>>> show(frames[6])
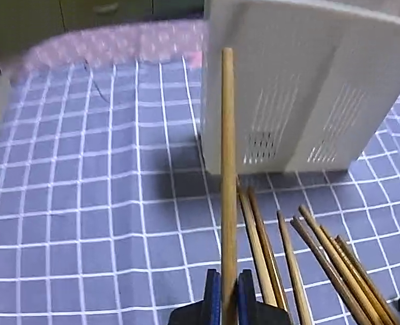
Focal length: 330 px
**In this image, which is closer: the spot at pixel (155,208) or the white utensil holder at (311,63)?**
the white utensil holder at (311,63)

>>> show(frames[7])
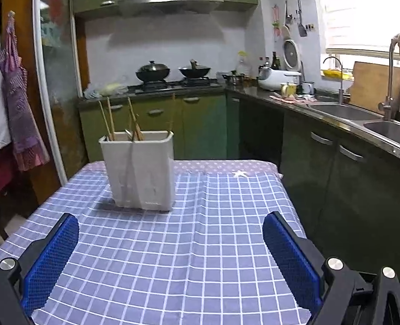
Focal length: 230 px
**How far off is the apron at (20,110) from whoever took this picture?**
101.7 centimetres

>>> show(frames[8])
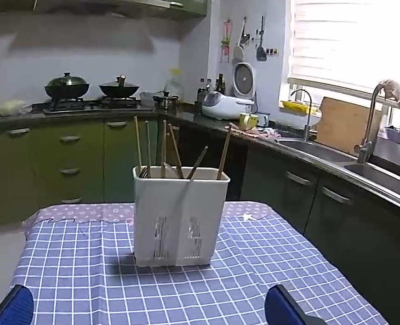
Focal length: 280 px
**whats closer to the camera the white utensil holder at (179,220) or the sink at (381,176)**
the white utensil holder

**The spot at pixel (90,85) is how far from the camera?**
217.4 centimetres

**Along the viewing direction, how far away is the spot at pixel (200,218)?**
44.0 centimetres

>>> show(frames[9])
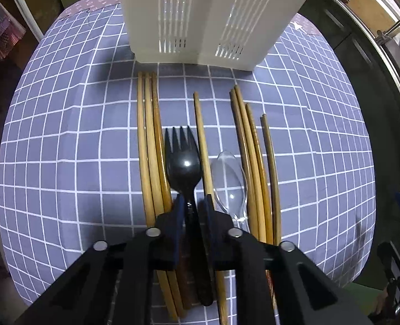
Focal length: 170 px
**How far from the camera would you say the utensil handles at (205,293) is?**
12.1 centimetres

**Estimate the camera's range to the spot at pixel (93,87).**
13.9 centimetres

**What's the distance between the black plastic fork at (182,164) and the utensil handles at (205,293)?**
11.9 centimetres

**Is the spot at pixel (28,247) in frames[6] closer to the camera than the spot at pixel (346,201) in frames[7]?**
yes

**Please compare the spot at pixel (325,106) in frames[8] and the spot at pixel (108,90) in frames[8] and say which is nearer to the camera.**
the spot at pixel (325,106) in frames[8]

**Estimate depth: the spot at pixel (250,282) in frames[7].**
30.1 centimetres

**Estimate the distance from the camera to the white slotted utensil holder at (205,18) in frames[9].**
9.6 centimetres

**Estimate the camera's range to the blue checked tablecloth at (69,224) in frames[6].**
24.1 centimetres

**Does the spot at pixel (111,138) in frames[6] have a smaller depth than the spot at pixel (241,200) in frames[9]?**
no

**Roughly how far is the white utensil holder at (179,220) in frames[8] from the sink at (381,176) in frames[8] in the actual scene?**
106.1 centimetres

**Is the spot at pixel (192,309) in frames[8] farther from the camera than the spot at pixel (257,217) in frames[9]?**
yes

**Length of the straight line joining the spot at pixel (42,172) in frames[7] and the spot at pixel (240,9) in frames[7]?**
245.8 centimetres

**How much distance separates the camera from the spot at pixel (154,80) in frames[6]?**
34.5 centimetres

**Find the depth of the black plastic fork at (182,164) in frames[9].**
13.0 centimetres

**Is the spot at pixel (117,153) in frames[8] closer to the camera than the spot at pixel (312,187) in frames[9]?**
no

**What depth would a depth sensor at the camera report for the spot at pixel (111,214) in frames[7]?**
46.0 centimetres

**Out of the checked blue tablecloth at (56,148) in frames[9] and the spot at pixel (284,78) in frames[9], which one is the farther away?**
the spot at pixel (284,78) in frames[9]

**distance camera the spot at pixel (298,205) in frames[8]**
109.3 centimetres

